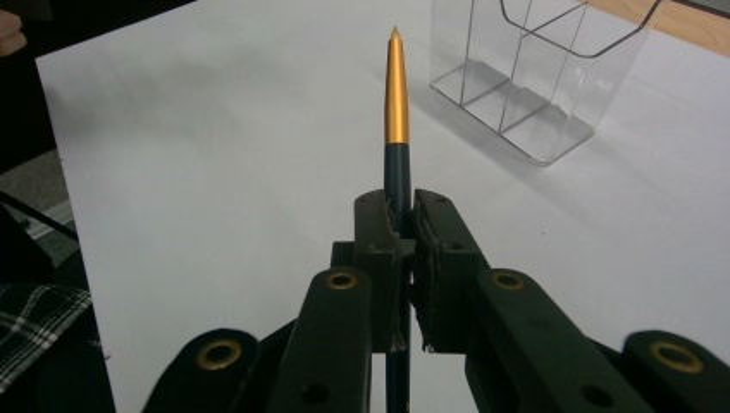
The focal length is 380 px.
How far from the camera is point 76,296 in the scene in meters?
0.28

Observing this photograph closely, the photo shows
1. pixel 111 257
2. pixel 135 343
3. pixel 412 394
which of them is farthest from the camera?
pixel 111 257

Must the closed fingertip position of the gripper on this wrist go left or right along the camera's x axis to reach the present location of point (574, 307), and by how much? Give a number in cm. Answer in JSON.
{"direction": "right", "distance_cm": 10.7}

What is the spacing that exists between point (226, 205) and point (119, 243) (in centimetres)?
7.9

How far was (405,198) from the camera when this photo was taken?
94 mm

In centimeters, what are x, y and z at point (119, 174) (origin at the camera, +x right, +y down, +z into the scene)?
(-20.1, -2.6, 30.6)

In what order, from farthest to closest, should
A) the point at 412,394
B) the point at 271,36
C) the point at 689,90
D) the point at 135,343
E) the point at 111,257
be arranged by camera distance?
the point at 271,36 > the point at 689,90 > the point at 111,257 > the point at 135,343 > the point at 412,394

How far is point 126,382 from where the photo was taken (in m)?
0.21

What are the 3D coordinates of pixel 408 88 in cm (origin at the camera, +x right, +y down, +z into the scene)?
(3.9, -10.3, 32.8)

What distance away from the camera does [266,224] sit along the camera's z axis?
0.853 ft

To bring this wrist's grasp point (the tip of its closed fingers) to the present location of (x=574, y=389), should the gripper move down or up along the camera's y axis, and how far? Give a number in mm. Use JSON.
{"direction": "down", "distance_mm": 16}

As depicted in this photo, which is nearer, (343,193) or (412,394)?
(412,394)

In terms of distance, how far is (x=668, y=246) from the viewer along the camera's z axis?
0.715 feet

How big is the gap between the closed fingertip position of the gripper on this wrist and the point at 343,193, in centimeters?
15.9

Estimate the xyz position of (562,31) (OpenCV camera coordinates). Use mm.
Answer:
(125, -110, 235)

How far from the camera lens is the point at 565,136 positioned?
0.24 metres

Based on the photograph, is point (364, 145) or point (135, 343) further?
point (364, 145)

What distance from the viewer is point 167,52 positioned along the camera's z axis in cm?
40.7

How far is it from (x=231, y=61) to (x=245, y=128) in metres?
0.11

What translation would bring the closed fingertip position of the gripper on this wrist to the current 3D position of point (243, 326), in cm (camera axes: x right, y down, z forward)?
(-8.0, 6.4, 10.7)

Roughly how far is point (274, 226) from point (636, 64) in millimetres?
327

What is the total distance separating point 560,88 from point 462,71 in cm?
8.2

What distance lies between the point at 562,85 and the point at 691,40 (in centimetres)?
26.5

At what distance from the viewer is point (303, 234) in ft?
0.82

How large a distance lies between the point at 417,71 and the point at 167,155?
230 millimetres

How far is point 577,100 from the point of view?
21.2 cm

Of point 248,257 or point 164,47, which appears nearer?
point 248,257
